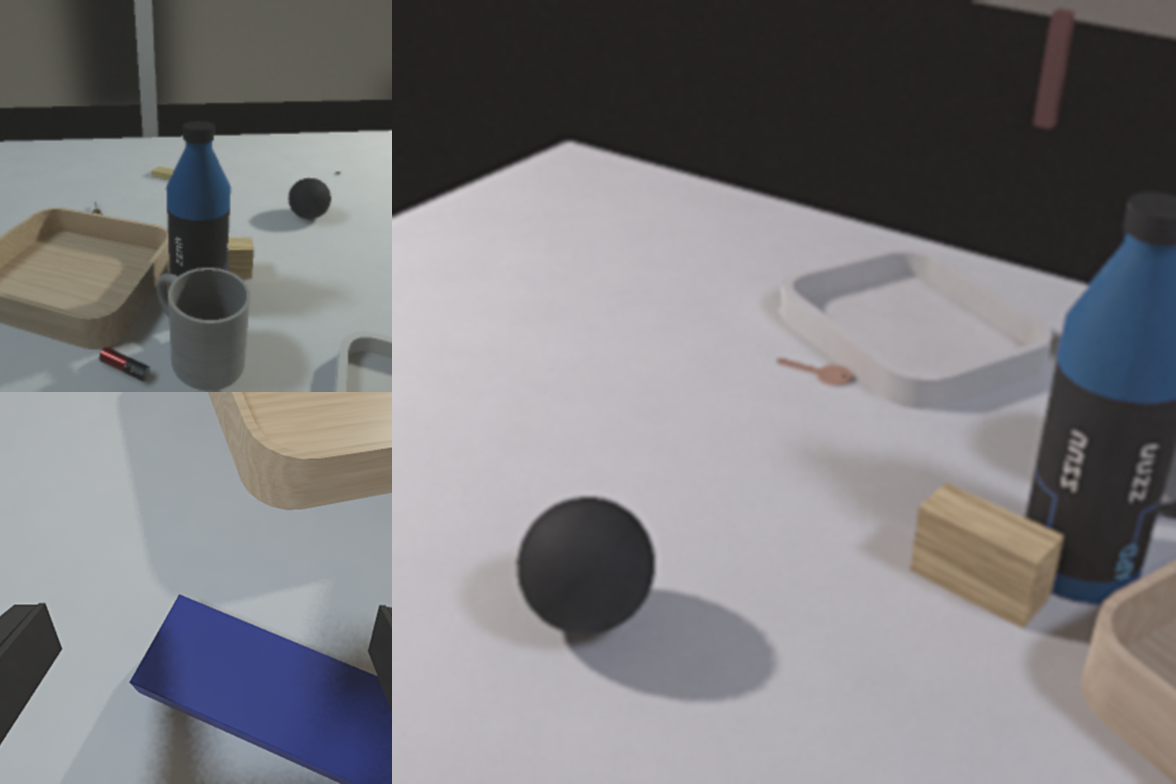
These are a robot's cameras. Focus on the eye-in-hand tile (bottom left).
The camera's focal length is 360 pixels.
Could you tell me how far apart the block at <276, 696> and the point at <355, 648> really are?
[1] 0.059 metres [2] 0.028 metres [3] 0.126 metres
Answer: [1] 0.059 metres
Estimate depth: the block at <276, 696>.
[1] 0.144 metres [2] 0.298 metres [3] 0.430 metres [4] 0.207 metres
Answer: [1] 0.144 metres
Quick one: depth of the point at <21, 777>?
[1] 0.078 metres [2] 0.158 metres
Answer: [2] 0.158 metres
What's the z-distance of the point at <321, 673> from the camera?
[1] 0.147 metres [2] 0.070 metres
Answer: [1] 0.147 metres
